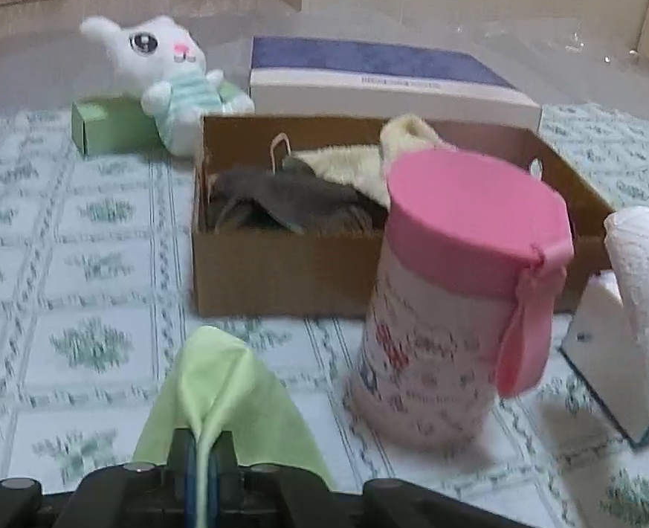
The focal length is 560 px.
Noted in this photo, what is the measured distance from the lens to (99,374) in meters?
0.299

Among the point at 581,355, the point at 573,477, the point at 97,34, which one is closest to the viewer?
the point at 573,477

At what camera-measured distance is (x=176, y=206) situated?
18.49 inches

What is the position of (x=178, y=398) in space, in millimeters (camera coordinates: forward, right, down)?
(149, -41, 38)

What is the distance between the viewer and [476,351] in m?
0.249

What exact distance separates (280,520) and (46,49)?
111.7 centimetres

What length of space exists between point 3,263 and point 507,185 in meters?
0.355

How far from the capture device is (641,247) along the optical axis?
0.778ft

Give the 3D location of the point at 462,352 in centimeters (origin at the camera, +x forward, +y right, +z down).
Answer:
(25.2, 6.6, 4.0)

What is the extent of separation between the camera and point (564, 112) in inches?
32.44

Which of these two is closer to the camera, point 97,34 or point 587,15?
point 97,34

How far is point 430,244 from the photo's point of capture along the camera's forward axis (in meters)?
0.230

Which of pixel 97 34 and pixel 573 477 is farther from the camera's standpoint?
pixel 97 34

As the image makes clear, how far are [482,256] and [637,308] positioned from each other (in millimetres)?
87

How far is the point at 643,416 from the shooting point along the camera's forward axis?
29.0 cm

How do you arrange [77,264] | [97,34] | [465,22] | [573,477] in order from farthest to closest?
[465,22] > [97,34] > [77,264] > [573,477]

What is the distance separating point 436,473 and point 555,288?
117mm

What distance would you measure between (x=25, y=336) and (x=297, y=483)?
0.947 ft

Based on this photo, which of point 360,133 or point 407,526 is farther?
point 360,133

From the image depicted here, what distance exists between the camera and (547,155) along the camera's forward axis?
509 mm

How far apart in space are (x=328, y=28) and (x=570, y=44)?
73.3 centimetres

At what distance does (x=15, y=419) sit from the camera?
10.26 inches

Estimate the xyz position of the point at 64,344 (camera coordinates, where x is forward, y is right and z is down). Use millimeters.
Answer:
(314, -160, 49)
